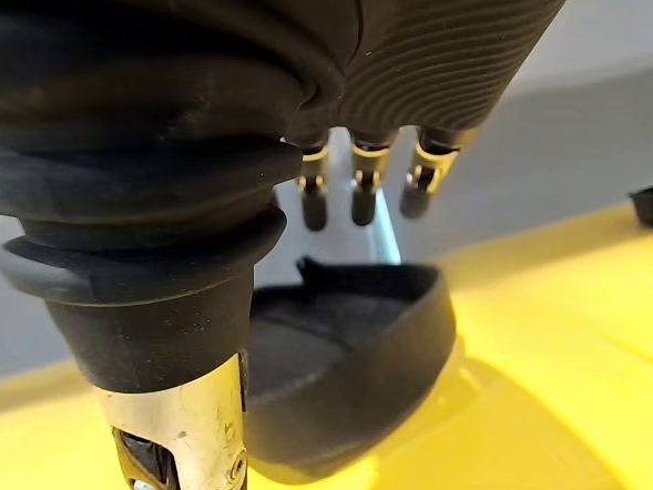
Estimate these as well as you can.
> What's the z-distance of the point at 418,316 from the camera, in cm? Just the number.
17.9
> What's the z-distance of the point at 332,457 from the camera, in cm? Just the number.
14.1
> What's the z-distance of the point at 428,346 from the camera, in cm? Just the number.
16.9
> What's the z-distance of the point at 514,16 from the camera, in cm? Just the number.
6.4
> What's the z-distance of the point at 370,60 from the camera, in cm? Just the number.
7.3
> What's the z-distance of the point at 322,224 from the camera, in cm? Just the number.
17.2
